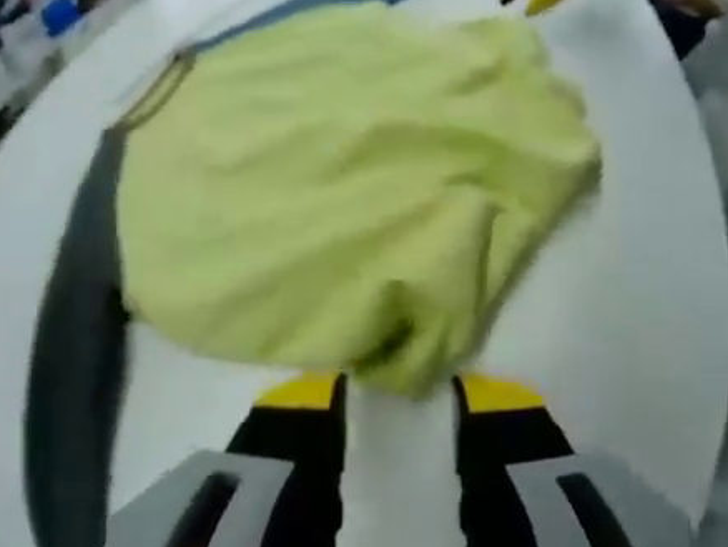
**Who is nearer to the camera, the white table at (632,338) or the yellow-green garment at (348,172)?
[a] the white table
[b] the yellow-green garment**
[a]

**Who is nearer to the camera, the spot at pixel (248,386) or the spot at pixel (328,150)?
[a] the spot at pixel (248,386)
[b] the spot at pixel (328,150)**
[a]

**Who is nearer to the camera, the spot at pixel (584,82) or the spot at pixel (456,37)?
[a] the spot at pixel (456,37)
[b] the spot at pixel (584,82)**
[b]

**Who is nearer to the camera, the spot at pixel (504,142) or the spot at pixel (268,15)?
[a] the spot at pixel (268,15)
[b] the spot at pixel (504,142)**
[b]

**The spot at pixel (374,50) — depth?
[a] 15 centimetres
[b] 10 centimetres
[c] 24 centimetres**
[c]

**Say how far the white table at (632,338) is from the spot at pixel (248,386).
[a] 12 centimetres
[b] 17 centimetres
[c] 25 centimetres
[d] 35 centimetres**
[b]

